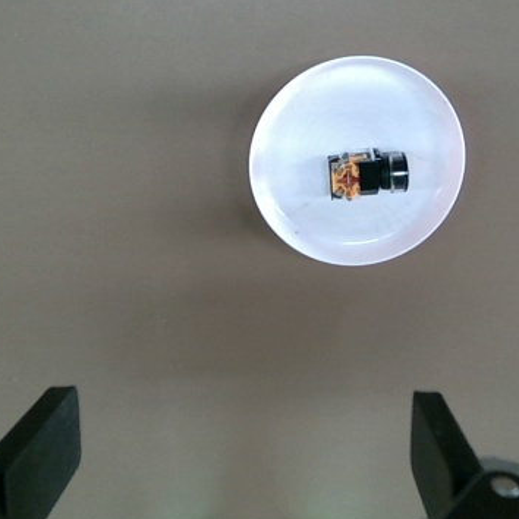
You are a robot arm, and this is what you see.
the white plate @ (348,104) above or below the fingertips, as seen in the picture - Above
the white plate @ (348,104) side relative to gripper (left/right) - Right
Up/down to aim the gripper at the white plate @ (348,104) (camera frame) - Up
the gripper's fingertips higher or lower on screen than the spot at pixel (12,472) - Higher
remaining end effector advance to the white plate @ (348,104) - 13.1 in
